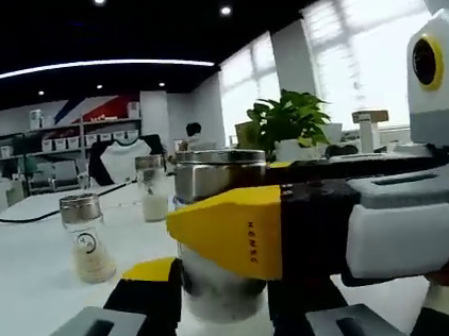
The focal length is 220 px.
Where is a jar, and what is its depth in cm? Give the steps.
Pixel: (151, 182)
Opposite edges: (139, 190), (166, 186)
Size in the image = sqrt((166 - 139)^2 + (190 - 186)^2) = 27 px
True size ≈ 4.9 cm
Distance from the camera = focal length * true size / size in the image = 220 * 4.9 / 27 = 39.9 cm
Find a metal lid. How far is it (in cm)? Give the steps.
Pixel: (217, 156)
Opposite edges: (177, 156), (265, 156)
Size in the image = 265 - 177 = 88 px
True size ≈ 3.9 cm
Distance from the camera = focal length * true size / size in the image = 220 * 3.9 / 88 = 9.8 cm
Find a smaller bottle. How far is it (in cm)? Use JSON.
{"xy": [81, 210], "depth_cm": 17.2}
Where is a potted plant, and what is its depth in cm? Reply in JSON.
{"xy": [290, 121], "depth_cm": 92.0}
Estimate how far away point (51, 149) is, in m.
3.77
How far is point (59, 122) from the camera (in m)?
4.06
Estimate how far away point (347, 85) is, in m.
2.15
